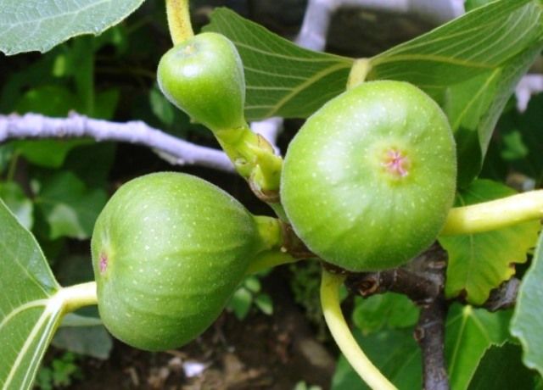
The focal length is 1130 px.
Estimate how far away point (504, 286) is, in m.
0.323
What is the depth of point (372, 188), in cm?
22.6
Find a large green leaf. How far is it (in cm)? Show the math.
Location: (281, 69)
Opposite edges: (208, 25), (330, 98)
Size in the image = √((330 - 208)² + (98 - 25)²) = 142 px
True size ≈ 4.0 cm
Distance = focal length × true size / size in the image = 1130 × 4.0 / 142 = 31.8 cm
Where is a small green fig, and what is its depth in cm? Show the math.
Location: (371, 175)
Opposite edges: (330, 262), (413, 86)
Size in the image = √((413 - 330)² + (262 - 86)²) = 195 px
True size ≈ 4.0 cm
Distance = focal length × true size / size in the image = 1130 × 4.0 / 195 = 23.2 cm
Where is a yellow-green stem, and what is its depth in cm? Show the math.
Location: (252, 157)
Opposite edges: (226, 130), (278, 190)
Size in the image = √((278 - 226)² + (190 - 130)²) = 79 px
True size ≈ 1.8 cm
Distance = focal length × true size / size in the image = 1130 × 1.8 / 79 = 25.7 cm
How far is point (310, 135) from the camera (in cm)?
23.3
